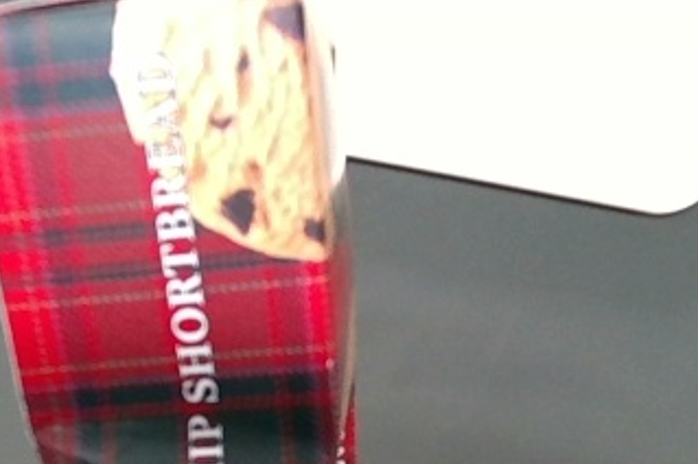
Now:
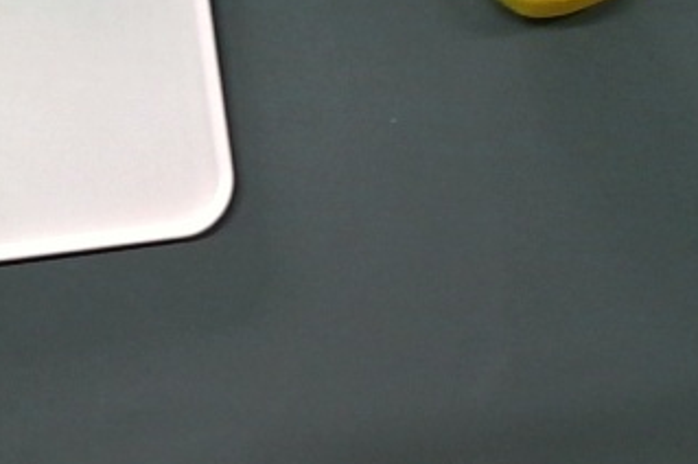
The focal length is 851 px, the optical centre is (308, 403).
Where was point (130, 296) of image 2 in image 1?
[568, 253]
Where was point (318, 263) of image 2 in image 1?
out of view
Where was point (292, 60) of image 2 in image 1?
out of view
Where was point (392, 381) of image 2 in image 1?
out of view
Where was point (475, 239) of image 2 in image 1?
out of view
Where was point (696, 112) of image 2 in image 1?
out of view
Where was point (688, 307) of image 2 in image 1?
out of view
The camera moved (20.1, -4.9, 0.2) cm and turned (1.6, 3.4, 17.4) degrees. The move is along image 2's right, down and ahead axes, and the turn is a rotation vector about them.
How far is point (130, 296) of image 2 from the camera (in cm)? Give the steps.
In image 1: (568, 253)
Lens distortion: small
Corrected for the turn = (568, 253) rotated by (-1.6, -3.4, -17.4) degrees = (461, 217)
Parallax in x = 461 - 130 = 331 px
Pixels from centre = 461 - 308 = 153 px
Depth = (focal length · move right - pixels from centre · move ahead) / parallax = (851 · 20.1 - 153 · 0.2) / 331 = (17105.1 - 30.6) / 331 = 17074.5 / 331 = 51.6 cm
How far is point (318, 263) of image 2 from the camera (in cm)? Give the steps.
In image 1: out of view, so can't triangulate
Depth by eye ≈ 51.1 cm
